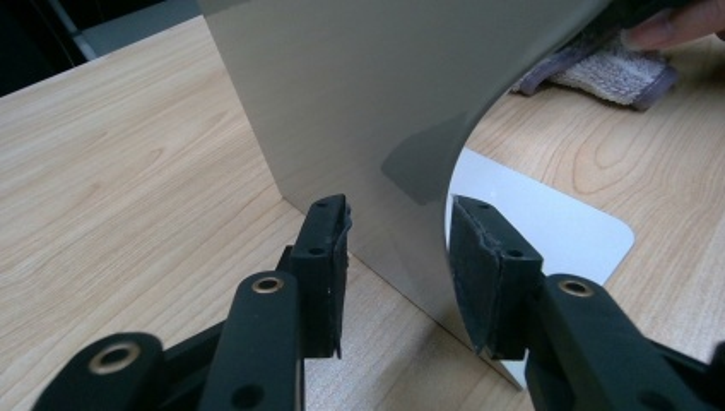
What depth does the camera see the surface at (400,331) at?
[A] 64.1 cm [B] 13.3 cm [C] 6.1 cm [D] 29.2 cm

[B]

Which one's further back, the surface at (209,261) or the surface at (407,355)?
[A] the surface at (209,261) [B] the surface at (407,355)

[A]

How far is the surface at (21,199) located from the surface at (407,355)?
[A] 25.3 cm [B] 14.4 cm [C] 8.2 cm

[A]

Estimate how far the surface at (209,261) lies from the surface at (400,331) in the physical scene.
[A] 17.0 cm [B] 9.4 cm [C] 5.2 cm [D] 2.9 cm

[B]

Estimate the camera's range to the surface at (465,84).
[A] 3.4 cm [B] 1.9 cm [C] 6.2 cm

[C]

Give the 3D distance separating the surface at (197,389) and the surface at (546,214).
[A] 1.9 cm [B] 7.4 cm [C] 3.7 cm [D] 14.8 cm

[D]

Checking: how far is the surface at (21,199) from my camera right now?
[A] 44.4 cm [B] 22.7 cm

[B]

